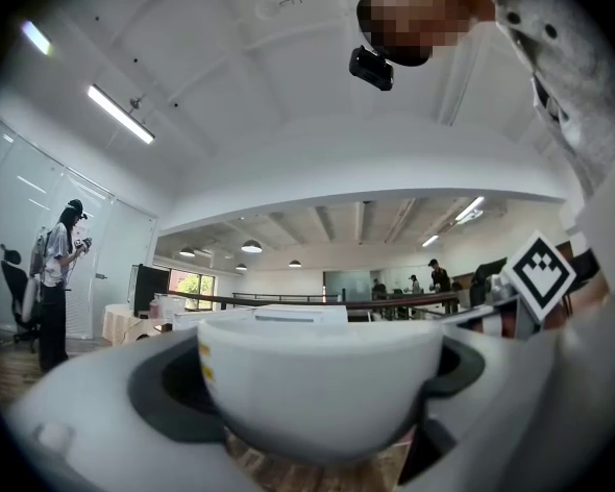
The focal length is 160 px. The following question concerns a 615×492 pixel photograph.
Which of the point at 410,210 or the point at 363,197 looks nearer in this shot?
the point at 363,197

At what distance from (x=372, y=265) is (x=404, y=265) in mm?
1270

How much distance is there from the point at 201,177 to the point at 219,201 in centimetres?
103.0

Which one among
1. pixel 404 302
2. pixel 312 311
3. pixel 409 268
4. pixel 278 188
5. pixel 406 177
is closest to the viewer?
pixel 312 311

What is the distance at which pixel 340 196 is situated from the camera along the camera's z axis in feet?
5.645

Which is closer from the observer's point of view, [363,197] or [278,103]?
[363,197]

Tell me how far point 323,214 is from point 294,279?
2.813 metres

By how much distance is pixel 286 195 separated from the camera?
1.891 metres

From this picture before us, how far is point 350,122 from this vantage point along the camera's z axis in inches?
78.71

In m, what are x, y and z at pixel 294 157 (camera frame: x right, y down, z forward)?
(-0.191, -1.246, 2.055)

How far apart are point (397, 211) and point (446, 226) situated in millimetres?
1635

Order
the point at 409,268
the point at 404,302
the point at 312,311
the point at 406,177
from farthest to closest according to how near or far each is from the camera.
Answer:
the point at 409,268 → the point at 406,177 → the point at 404,302 → the point at 312,311

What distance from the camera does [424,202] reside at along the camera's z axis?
3769 millimetres

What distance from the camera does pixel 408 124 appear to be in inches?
68.29

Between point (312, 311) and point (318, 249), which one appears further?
point (318, 249)

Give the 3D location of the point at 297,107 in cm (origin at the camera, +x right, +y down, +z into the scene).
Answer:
(-18.1, -223.0, 206.1)

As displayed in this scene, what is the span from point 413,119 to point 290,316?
303.2 cm

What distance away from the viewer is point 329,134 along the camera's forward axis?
201.6 cm

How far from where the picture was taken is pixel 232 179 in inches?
90.50

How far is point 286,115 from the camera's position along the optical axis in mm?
2183

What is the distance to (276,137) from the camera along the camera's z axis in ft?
7.585

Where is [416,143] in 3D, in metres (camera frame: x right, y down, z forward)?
(1.447, -1.392, 1.623)

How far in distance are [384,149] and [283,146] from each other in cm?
147.9
